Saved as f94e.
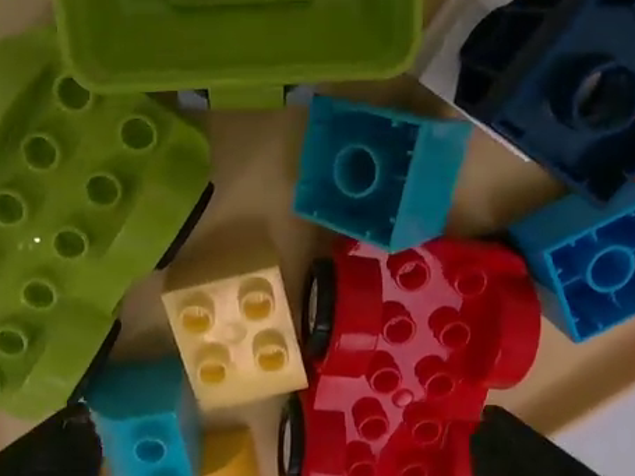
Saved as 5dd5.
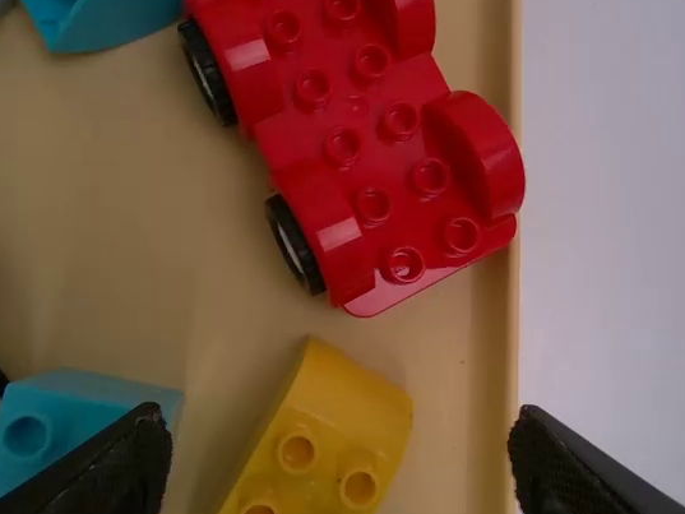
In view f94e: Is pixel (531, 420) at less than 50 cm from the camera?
yes
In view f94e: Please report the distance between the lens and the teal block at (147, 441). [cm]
14.5 cm
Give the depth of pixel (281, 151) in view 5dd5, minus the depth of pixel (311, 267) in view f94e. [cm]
-3.5 cm
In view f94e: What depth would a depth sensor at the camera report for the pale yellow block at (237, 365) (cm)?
15.1 cm
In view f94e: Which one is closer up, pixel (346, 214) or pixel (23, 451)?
pixel (23, 451)
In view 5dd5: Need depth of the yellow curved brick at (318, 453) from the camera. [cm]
11.2 cm
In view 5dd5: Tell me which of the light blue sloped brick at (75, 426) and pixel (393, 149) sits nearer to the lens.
the light blue sloped brick at (75, 426)
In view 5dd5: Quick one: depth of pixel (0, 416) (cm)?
9.7 cm
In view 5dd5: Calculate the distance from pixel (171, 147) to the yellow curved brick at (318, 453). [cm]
8.9 cm
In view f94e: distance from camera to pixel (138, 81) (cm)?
10.1 cm
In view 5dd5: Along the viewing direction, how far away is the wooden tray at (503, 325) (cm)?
14.2 cm
